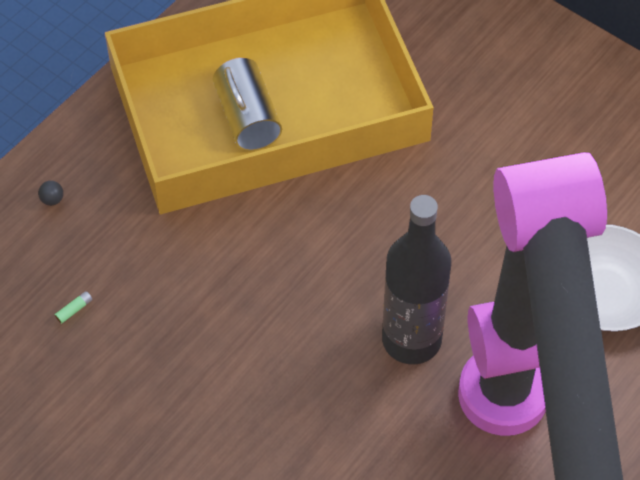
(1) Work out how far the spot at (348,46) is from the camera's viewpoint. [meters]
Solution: Approximately 2.33 m
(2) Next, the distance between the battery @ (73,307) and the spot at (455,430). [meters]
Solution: Approximately 0.50 m
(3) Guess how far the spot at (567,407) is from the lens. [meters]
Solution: Approximately 1.56 m
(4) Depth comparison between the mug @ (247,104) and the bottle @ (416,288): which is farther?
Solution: The mug
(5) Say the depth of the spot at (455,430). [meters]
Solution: Approximately 2.02 m
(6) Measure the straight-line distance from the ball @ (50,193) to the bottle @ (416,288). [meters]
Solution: Approximately 0.54 m
